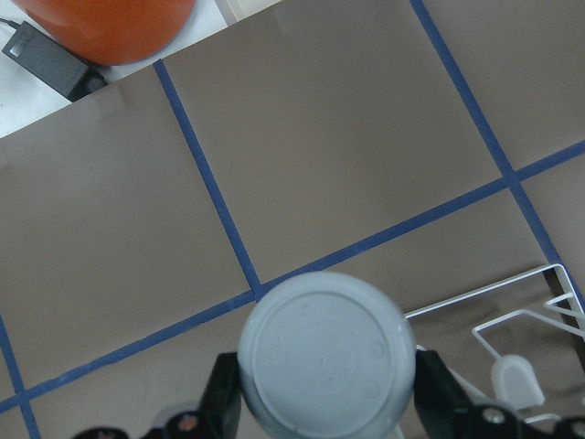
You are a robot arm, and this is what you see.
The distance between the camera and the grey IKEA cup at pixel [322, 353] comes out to 14 centimetres.
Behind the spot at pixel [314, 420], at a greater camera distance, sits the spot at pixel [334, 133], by 25 centimetres.
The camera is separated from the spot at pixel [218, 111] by 39 centimetres.
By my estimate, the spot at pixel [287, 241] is 37 centimetres from the camera.
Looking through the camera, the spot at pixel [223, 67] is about 40 centimetres away.
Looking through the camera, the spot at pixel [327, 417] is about 13 centimetres away.
